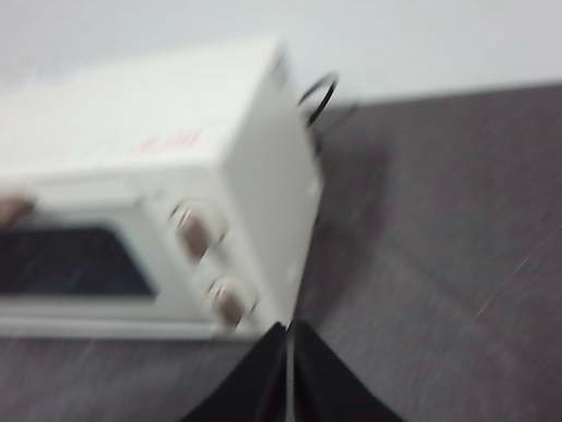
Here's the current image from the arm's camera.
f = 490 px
(1) Find the distance between the oven at x=138, y=200 and the camera. Reply in plain English.
Solution: The oven at x=138, y=200 appears at a camera distance of 32.1cm.
(2) How far to the left or right of where the gripper is pointing is the oven at x=138, y=200? Reply in plain English.
Solution: Measured sideways from the fingers, the position of the oven at x=138, y=200 is 9.8cm left.
